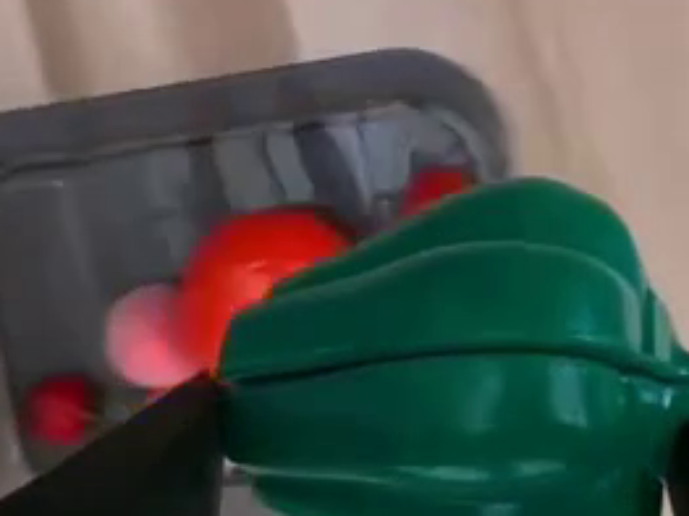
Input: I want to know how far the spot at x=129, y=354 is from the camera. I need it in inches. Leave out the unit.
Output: 11
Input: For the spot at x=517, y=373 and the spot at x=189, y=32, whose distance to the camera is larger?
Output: spot at x=189, y=32
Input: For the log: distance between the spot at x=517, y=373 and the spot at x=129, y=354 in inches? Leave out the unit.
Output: 8
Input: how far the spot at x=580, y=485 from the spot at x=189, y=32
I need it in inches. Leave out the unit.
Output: 9
